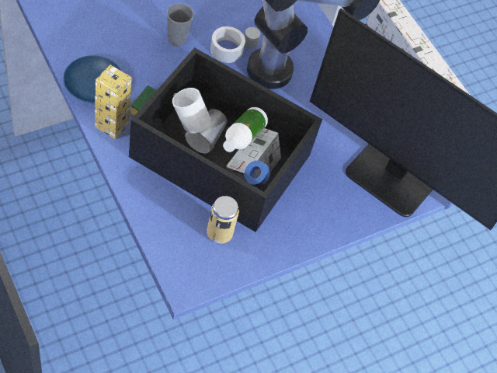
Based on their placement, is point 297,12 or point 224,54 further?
point 297,12

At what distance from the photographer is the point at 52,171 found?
3533 mm

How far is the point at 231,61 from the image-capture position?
8.937ft

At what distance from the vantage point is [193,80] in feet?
8.534

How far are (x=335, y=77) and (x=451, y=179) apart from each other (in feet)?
1.329

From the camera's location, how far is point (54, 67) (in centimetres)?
262.5

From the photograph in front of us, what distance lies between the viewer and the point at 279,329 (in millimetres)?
3319

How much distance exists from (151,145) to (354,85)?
1.807 feet

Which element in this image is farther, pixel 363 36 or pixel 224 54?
pixel 224 54

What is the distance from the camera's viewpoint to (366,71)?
7.751 ft

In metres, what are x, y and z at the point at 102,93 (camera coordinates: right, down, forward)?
(-0.376, -0.238, 2.395)

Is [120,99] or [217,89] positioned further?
[217,89]

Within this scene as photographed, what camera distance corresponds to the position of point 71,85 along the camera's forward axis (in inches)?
101.64

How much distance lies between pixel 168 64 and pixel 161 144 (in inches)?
15.96

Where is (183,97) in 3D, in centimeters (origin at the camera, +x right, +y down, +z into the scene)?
(-17.2, -23.5, 246.7)

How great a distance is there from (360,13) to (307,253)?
70.8 cm

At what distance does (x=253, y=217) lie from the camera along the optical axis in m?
2.384

